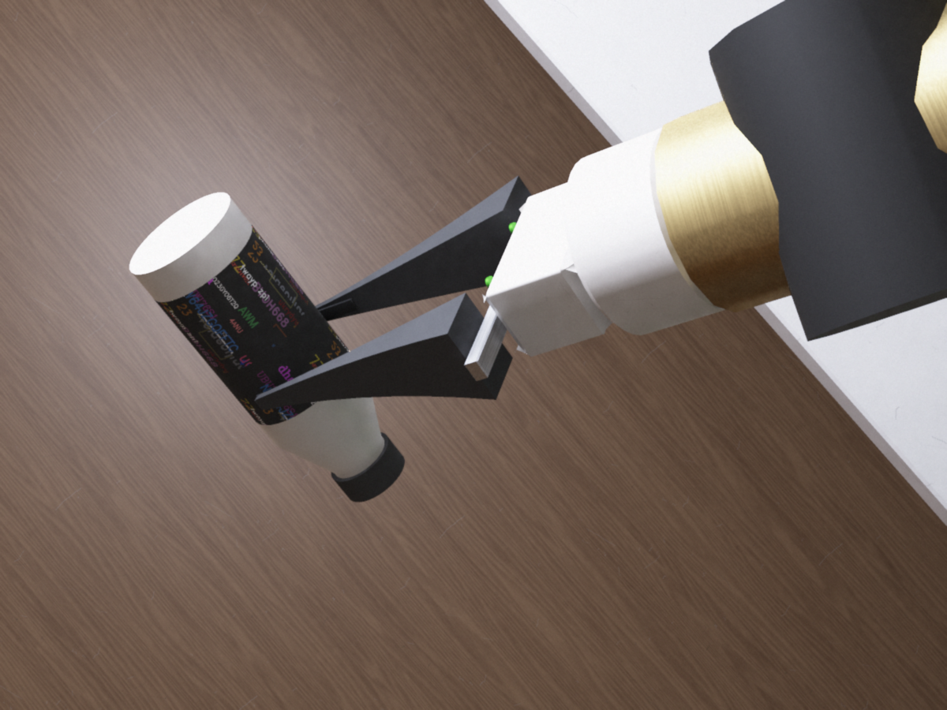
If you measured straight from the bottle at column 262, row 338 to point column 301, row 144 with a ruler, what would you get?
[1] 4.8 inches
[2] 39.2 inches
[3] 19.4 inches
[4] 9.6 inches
[2]
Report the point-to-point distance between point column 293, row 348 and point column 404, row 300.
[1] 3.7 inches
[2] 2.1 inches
[2]
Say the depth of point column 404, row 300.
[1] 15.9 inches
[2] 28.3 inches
[2]
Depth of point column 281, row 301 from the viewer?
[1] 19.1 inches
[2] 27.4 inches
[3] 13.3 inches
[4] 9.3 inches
[2]
